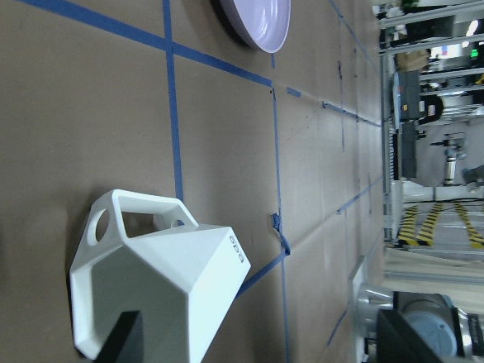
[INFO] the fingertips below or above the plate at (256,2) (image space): below
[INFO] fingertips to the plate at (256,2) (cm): 40.3
